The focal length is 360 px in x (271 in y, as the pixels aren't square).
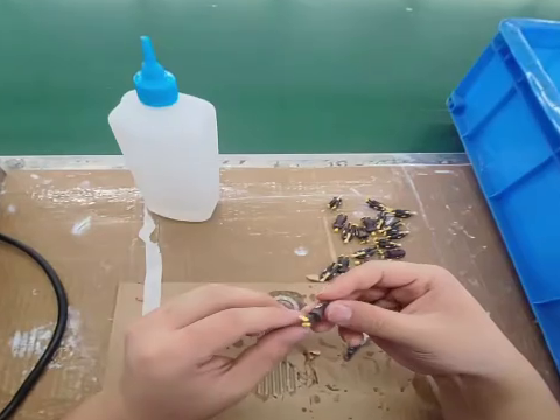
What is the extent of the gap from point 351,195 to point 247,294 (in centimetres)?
26.2

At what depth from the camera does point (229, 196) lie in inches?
16.60

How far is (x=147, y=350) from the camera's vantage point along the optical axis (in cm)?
16.5

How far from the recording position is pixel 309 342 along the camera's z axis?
302 millimetres

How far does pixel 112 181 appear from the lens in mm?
421

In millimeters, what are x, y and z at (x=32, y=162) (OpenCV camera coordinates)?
(-289, -72, 433)

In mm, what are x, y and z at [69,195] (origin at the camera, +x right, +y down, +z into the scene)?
(-230, -19, 397)

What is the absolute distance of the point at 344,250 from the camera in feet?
1.268

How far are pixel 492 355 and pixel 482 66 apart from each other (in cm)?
44.3

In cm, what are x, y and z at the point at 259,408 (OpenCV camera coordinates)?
(-1.5, 21.2, 25.7)

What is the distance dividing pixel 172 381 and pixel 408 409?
0.741ft

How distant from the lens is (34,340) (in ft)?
0.918

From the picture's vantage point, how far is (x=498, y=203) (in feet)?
1.431

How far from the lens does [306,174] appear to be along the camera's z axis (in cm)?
46.3

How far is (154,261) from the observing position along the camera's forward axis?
13.80 inches
